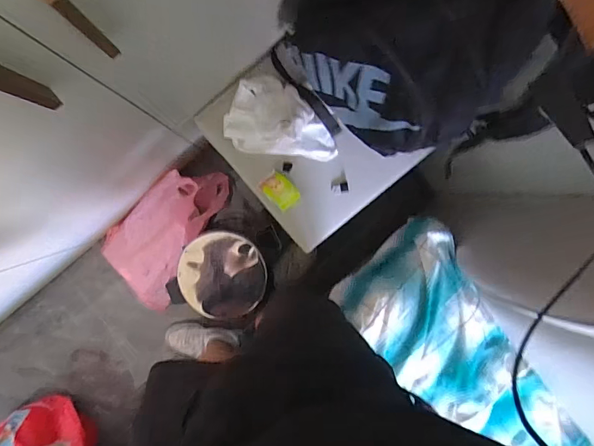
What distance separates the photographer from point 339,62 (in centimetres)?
57.6

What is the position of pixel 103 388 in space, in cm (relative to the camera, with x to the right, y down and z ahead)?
(-58.2, 49.7, 120.3)

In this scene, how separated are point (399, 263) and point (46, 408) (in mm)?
1036

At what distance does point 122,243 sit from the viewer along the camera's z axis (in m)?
1.09

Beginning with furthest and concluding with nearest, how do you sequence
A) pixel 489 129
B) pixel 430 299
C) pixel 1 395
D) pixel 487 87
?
pixel 1 395 → pixel 430 299 → pixel 489 129 → pixel 487 87

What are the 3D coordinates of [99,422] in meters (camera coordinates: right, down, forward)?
(-0.591, 0.595, 1.194)

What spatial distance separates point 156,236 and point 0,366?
0.62m

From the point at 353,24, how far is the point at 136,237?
810mm

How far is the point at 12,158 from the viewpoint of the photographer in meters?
0.66

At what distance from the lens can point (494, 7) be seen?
0.44 metres

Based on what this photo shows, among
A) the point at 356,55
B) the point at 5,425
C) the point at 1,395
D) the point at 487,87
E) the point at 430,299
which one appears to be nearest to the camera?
the point at 487,87

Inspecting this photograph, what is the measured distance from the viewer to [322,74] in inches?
25.04

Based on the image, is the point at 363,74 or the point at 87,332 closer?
the point at 363,74

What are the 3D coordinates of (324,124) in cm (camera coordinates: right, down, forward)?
(5.1, -18.9, 78.8)

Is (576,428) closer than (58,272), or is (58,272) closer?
(576,428)

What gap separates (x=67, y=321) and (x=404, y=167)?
1.05 metres

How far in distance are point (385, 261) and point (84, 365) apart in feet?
3.12

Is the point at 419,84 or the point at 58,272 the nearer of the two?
the point at 419,84

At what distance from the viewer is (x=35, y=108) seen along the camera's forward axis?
25.81 inches

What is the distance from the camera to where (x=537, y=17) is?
424 millimetres

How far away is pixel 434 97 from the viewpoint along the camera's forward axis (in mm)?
516

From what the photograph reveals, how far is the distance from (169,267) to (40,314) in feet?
1.43

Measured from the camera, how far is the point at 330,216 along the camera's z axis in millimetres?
816
